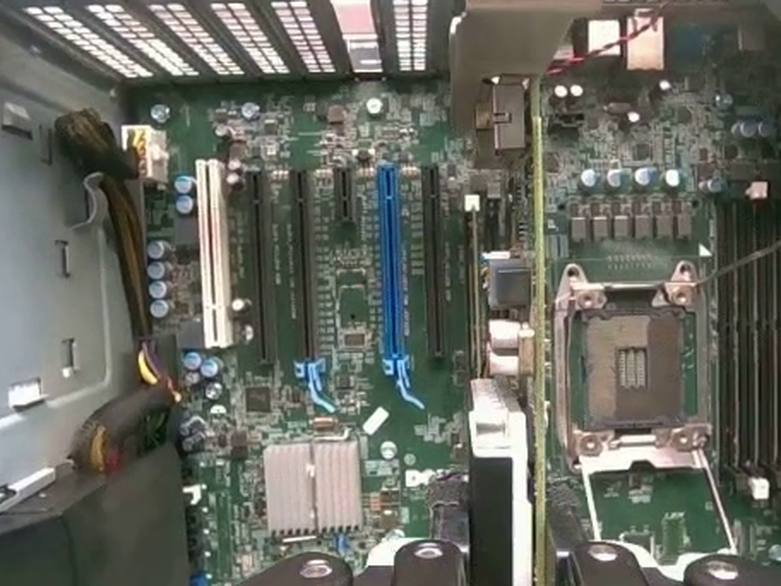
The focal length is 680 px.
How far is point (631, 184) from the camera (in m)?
0.329
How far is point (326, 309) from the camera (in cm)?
32.4
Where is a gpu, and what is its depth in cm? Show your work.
Location: (499, 454)
Endpoints: (469, 530), (531, 529)
Size in pixels = sqrt((531 - 469)**2 + (530 - 529)**2) = 62 px
Actual size ~ 1.1 cm
Distance = focal length * actual size / size in pixels = 680 * 1.1 / 62 = 12.1 cm
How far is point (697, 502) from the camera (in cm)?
34.0
